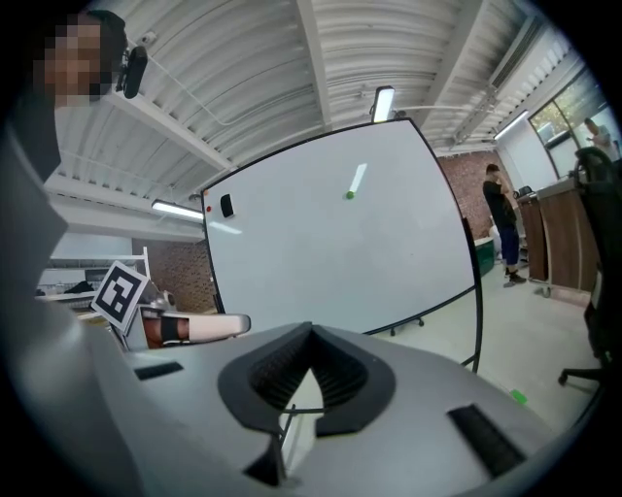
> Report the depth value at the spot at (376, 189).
56.0 cm
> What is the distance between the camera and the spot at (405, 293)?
52.3 cm
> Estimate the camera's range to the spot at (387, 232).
54.6 cm
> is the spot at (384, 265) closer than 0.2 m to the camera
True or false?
false
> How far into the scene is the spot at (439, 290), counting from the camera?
49.9 cm
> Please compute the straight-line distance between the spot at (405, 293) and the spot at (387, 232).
26.3 cm
